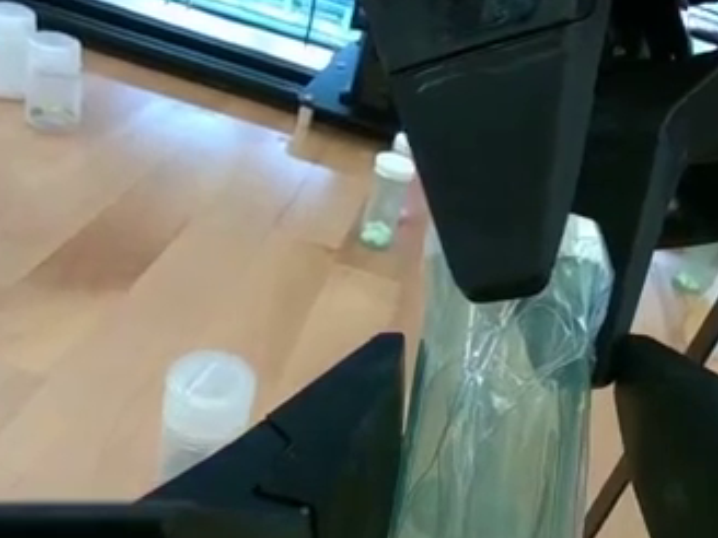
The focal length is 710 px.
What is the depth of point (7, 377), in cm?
31.2
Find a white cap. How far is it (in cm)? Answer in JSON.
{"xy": [55, 49], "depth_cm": 47.8}
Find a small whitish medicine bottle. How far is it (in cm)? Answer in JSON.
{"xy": [7, 20], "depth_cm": 49.1}
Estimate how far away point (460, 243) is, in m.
0.093
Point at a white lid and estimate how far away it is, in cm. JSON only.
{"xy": [211, 381], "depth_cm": 26.2}
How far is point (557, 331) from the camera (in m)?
0.096
